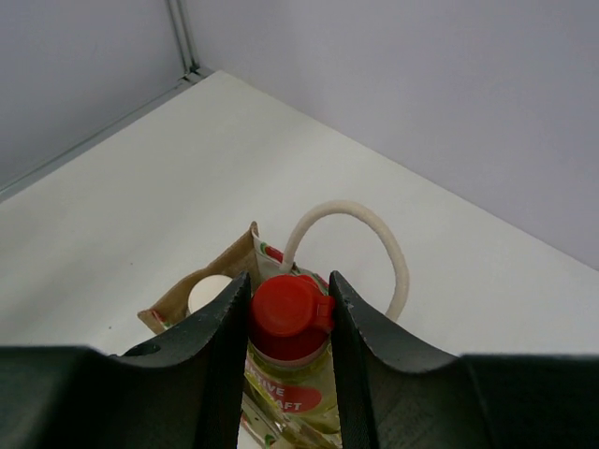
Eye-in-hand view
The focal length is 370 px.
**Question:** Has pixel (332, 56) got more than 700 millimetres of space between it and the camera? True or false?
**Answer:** False

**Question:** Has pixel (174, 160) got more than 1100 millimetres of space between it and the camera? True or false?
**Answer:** False

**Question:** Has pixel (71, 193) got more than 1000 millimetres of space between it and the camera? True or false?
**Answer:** False

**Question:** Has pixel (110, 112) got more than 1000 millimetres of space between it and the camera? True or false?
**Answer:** False

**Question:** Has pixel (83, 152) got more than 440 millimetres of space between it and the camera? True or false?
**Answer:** True

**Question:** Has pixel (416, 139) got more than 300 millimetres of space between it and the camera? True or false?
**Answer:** True

